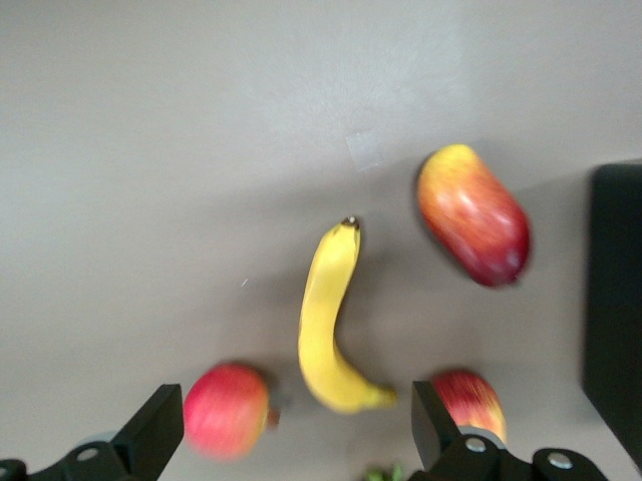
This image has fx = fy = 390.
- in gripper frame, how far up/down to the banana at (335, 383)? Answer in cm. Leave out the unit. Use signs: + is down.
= 7.7
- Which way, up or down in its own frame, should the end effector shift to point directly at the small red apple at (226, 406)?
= down
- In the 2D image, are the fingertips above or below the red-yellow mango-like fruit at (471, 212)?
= below
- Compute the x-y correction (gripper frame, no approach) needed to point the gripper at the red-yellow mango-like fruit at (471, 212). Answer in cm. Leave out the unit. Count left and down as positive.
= (-11.6, -7.5)
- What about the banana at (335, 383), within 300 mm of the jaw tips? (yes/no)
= yes
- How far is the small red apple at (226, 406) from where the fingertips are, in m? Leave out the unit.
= 0.198
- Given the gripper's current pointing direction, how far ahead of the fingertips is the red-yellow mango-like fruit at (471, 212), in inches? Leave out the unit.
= 4.8
